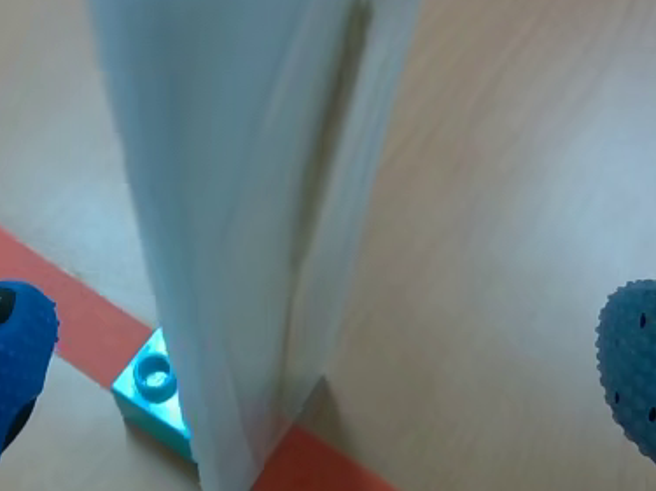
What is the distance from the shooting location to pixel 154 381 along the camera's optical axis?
0.151 metres

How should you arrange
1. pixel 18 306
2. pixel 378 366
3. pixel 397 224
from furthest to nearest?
pixel 397 224
pixel 378 366
pixel 18 306

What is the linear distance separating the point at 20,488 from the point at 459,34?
0.197 meters

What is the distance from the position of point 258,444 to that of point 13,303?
7.3 centimetres

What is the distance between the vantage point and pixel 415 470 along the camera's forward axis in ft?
0.555

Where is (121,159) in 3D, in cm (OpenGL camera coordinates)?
(-6.1, 2.5, -20.2)

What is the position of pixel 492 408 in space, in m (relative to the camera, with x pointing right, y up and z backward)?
(0.042, -0.042, -0.180)

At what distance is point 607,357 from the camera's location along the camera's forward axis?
4.39 inches

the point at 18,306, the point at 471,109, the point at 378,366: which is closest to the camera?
the point at 18,306

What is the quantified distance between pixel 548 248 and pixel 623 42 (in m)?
0.094

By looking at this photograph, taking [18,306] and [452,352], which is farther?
[452,352]

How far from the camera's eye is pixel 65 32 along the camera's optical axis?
223mm

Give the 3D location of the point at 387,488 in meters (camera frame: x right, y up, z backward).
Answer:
(0.014, -0.059, -0.166)

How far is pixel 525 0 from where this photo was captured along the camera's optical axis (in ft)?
0.843

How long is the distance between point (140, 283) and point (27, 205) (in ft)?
0.137

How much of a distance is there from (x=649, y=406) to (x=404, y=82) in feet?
0.496

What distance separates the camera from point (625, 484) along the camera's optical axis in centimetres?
17.4

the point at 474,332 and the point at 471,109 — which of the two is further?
the point at 471,109

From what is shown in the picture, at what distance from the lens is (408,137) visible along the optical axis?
0.220 metres

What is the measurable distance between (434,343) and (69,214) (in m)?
0.108

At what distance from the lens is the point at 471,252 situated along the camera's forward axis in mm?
202

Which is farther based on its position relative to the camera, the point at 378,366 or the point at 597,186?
the point at 597,186

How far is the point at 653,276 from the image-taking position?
206mm
